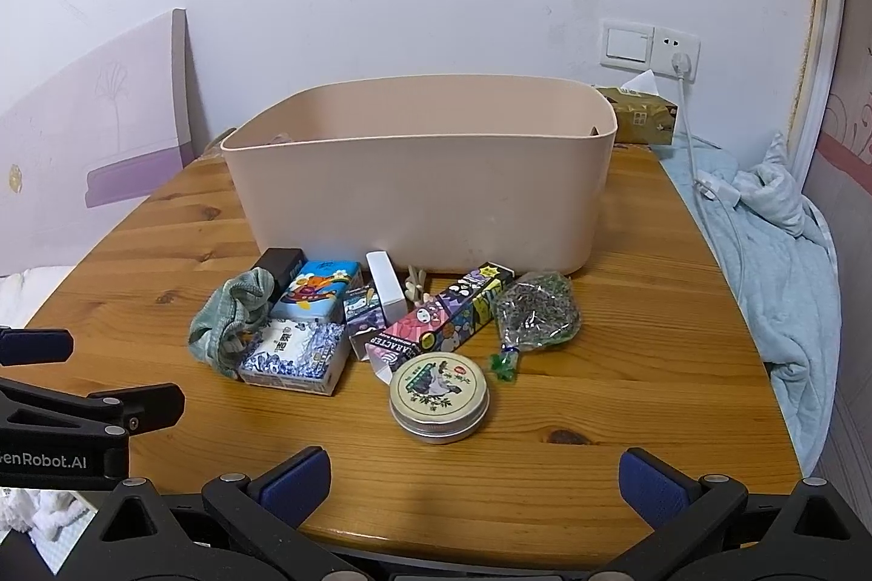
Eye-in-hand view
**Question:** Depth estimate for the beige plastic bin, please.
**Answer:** approx. 26.9 centimetres

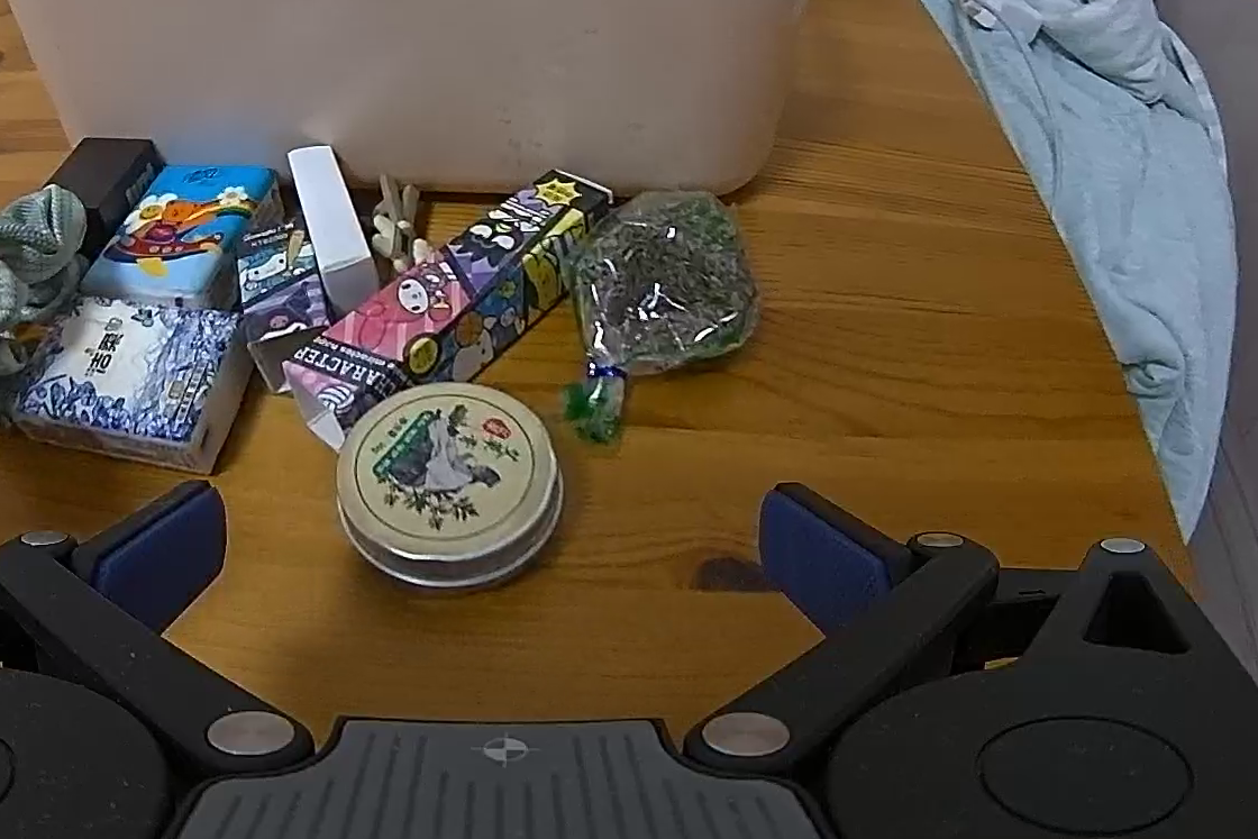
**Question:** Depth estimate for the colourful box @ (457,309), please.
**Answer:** approx. 22.7 centimetres

